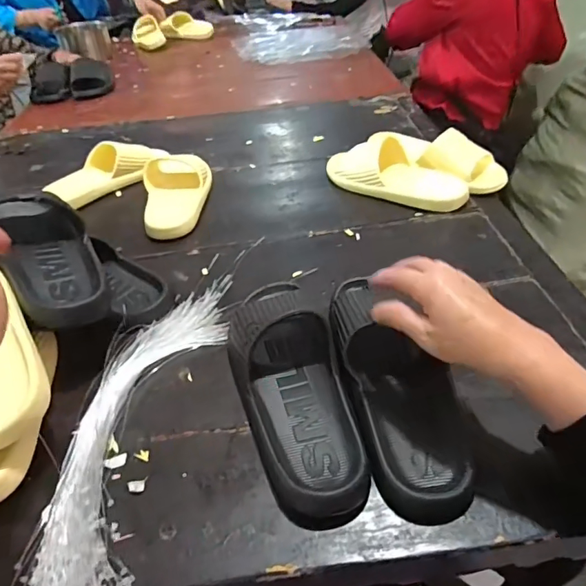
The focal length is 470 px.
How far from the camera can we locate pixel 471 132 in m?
1.427

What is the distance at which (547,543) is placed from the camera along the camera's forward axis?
14.16 inches

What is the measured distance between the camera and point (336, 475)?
0.385m

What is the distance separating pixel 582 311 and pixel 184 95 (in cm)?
116.8

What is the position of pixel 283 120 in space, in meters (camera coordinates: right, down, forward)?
(-0.023, -0.392, 1.060)

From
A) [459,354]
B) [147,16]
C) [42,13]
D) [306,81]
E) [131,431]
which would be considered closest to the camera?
[459,354]

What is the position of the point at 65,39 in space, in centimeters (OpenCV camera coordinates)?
(-78.8, -87.9, 161.3)

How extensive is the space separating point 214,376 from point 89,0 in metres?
2.249

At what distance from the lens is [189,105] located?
127.6cm

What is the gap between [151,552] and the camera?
0.369 metres

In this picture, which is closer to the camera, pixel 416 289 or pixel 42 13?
pixel 416 289

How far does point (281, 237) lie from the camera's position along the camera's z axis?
2.287ft

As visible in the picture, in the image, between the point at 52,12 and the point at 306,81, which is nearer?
the point at 306,81

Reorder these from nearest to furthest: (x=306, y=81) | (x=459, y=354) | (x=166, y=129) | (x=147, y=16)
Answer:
(x=459, y=354) < (x=166, y=129) < (x=306, y=81) < (x=147, y=16)

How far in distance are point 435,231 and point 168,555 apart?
52.2 cm

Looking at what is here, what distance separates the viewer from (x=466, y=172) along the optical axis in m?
0.760

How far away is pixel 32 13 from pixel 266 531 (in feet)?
7.688

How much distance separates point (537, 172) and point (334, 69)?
90.8 cm

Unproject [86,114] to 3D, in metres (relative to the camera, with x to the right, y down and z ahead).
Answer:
(-0.560, -0.485, 1.261)

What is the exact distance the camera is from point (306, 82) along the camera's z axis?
1323 millimetres

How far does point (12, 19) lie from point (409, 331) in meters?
2.373

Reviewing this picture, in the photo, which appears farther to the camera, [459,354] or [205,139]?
[205,139]

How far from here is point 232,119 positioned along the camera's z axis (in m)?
1.101
